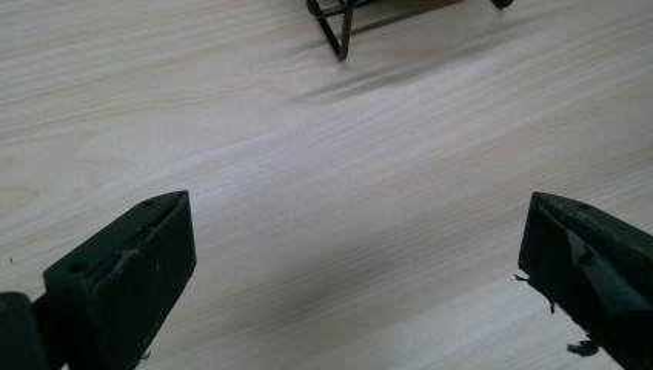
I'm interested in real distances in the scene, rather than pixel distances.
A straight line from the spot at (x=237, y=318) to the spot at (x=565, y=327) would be 144 mm long.
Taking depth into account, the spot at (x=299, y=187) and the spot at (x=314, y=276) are 43 mm apart.
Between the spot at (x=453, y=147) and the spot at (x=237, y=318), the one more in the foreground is the spot at (x=237, y=318).
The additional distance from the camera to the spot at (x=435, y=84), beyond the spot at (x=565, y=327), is 37 mm.
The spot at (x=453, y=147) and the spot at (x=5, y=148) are 222 mm apart.
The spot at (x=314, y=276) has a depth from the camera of 150 mm.
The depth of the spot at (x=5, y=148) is 162 mm.
